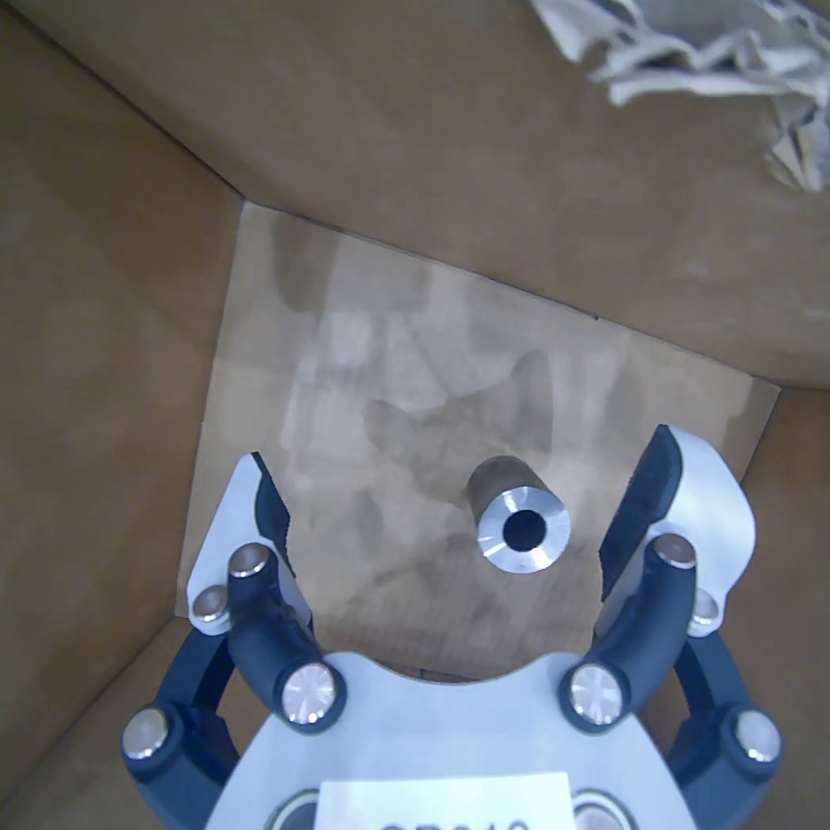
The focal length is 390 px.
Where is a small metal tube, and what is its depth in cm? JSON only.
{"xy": [522, 530], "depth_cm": 16.4}
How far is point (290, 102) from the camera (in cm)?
7.8
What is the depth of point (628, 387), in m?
0.199
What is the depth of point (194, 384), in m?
0.172
